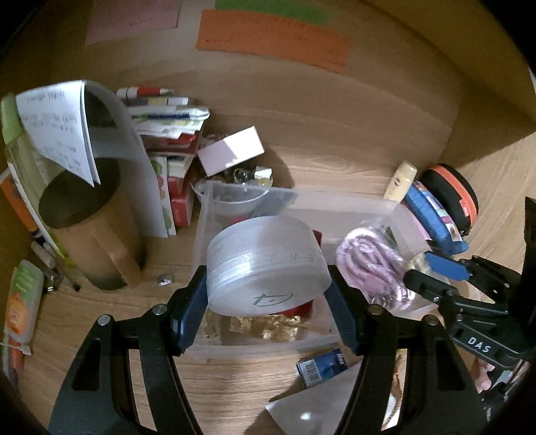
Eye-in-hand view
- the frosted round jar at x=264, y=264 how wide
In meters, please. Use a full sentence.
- The estimated width of the frosted round jar at x=264, y=264 is 0.056 m.
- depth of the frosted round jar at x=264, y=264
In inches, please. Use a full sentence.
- In camera coordinates, the frosted round jar at x=264, y=264 has a depth of 3.2 in.
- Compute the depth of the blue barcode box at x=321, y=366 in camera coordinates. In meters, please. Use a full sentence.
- The camera sees the blue barcode box at x=321, y=366 at a depth of 0.147 m.
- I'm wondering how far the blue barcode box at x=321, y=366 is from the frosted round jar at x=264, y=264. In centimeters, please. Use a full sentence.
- The distance of the frosted round jar at x=264, y=264 from the blue barcode box at x=321, y=366 is about 14.4 cm.
